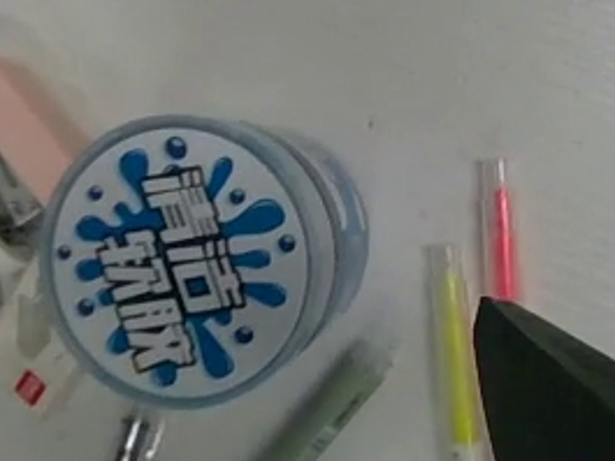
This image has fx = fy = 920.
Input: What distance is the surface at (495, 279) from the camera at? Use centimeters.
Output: roughly 24.7 centimeters
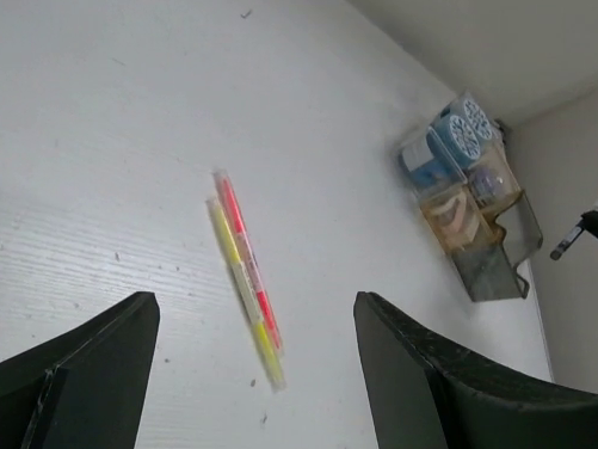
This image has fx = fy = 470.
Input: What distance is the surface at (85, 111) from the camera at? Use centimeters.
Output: roughly 30.4 centimeters
